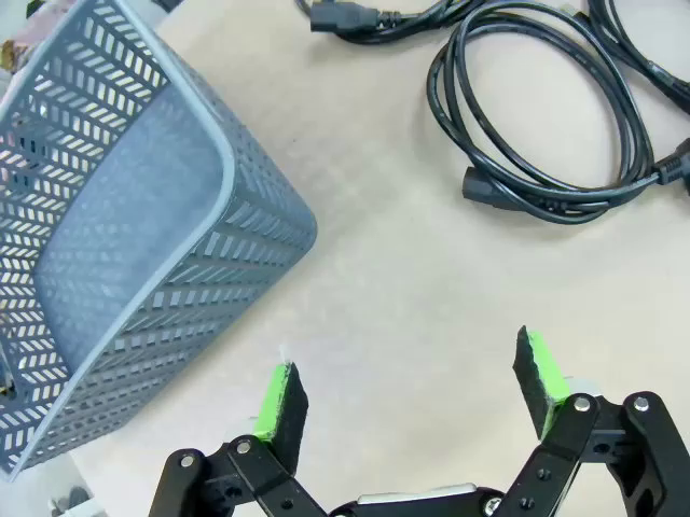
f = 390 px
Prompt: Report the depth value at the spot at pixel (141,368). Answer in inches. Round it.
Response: The depth is 8 inches.

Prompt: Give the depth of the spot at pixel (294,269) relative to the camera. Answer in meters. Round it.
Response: Looks like 0.26 meters.

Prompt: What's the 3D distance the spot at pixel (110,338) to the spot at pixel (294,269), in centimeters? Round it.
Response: The distance is about 14 centimeters.

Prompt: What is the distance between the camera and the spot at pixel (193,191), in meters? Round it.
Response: I'd say 0.28 meters.

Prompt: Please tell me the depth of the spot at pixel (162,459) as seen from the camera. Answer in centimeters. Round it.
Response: About 28 centimeters from the camera.

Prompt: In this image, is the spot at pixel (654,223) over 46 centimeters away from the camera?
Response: No

